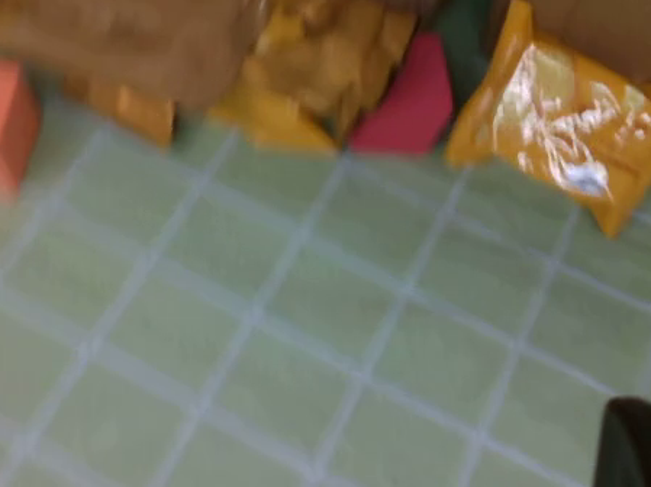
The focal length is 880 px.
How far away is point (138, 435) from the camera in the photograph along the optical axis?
0.326 meters

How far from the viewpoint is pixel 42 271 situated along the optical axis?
0.352 metres

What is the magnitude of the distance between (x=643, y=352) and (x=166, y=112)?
216 mm

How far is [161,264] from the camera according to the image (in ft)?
1.171

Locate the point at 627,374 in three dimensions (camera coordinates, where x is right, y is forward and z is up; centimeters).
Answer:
(11.9, 35.2, -5.2)

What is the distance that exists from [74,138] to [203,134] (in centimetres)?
5.5

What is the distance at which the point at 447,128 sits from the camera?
0.390 metres

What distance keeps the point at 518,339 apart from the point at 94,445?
0.551 ft

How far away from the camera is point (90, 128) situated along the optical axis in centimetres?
38.0

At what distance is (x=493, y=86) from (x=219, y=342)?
0.151 metres

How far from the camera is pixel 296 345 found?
345mm

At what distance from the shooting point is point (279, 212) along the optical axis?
0.371 metres

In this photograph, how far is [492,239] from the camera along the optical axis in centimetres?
37.3

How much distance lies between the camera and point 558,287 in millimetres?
366

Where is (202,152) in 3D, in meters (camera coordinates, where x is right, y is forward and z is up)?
(-0.054, 0.380, 0.039)

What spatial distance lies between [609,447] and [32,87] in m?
0.329

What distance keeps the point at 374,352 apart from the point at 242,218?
79 millimetres

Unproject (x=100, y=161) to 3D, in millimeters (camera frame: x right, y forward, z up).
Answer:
(-96, 375, 35)
